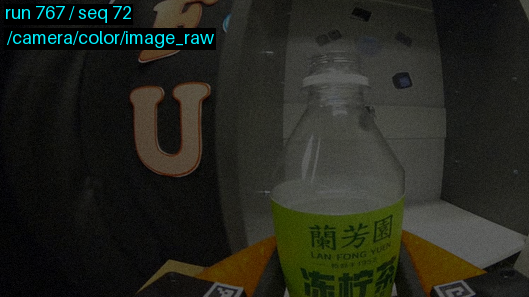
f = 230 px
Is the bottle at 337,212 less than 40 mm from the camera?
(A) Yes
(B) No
B
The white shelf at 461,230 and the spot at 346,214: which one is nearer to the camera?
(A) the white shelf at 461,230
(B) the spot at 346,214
B
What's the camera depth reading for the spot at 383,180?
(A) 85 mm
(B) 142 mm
A
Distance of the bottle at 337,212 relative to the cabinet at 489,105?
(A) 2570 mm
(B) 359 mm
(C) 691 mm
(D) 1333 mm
B
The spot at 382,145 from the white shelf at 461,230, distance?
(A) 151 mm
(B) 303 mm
B
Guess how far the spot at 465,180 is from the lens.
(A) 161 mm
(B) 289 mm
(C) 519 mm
B
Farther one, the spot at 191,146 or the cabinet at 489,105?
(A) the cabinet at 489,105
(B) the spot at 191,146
B
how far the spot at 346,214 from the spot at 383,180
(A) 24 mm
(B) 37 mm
A
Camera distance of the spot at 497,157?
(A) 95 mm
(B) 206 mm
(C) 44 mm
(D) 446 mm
B
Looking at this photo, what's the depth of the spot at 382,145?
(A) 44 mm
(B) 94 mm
B
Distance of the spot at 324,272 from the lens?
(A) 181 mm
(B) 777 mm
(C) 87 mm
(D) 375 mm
C
